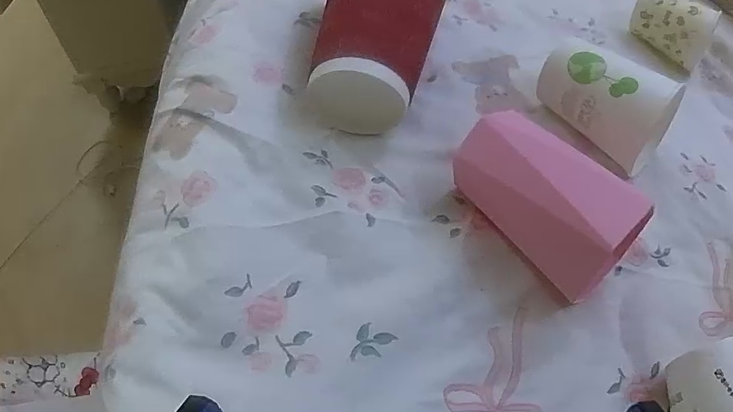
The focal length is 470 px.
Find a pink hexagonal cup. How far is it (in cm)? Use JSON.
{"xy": [572, 217], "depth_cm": 20.1}
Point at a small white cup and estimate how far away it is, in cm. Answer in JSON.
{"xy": [615, 101], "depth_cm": 24.4}
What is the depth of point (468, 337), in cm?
22.8
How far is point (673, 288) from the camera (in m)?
0.256
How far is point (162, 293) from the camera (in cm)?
20.5
